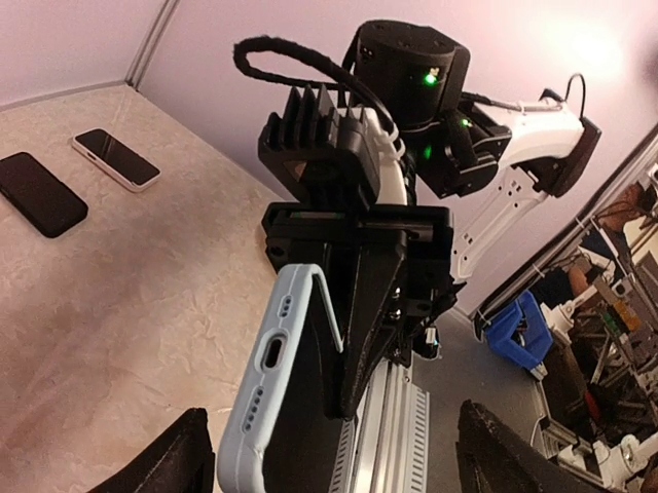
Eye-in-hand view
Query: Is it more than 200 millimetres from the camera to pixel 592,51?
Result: Yep.
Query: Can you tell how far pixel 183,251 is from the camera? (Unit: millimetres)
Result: 457 millimetres.
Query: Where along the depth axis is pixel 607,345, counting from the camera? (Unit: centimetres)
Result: That's 294.6 centimetres.
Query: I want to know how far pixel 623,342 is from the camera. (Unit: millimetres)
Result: 2781 millimetres from the camera.
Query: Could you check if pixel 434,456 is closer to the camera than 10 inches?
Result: Nope.
